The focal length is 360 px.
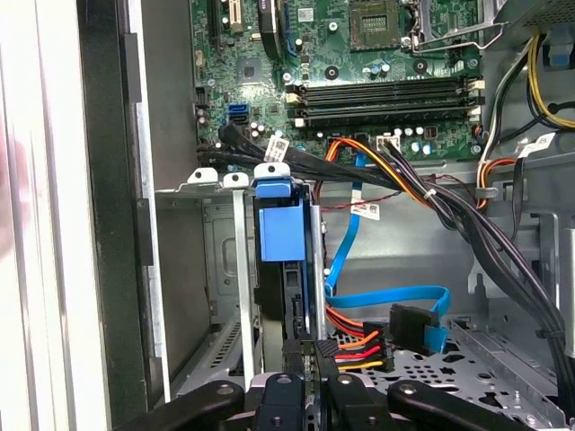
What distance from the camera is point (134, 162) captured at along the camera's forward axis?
0.166 meters

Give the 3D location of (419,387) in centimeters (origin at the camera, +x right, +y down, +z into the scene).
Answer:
(4.2, 5.2, 11.0)

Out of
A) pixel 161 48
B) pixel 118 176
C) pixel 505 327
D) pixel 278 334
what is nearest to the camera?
pixel 118 176

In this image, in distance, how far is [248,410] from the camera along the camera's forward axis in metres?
0.108

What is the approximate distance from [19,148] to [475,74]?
0.432 meters

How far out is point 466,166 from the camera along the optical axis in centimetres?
31.0

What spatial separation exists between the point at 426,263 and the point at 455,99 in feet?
0.478

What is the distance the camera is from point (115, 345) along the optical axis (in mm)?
166

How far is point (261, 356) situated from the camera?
0.602 feet

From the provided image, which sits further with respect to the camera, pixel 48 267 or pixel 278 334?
pixel 48 267

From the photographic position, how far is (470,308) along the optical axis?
326 mm

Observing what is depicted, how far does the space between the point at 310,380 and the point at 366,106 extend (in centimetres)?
23.9

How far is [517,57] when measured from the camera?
0.302 m

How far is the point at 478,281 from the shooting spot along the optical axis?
268mm

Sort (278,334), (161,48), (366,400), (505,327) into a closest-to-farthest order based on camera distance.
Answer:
(366,400) < (278,334) < (161,48) < (505,327)

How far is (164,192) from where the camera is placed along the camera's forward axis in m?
0.184

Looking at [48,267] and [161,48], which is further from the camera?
[48,267]

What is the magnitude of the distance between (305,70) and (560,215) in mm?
218

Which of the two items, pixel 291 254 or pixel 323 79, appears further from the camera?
pixel 323 79

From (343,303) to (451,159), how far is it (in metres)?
0.170

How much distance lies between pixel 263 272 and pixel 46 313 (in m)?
0.295

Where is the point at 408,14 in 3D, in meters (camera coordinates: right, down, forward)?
(0.105, -0.175, 0.302)

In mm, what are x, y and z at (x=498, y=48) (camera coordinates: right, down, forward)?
(184, -147, 304)
